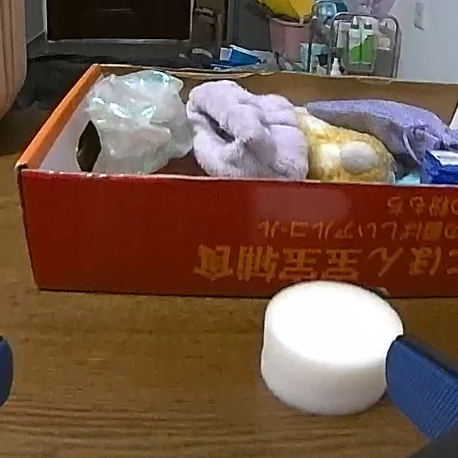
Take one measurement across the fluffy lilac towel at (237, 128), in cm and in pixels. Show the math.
Physical span ≈ 7.1 cm
Endpoints: (192, 127), (302, 131)
Span in pixels = √((302 - 192)² + (131 - 127)²) = 110 px
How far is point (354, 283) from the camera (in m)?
0.305
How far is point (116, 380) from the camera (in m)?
0.250
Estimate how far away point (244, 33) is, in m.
2.993
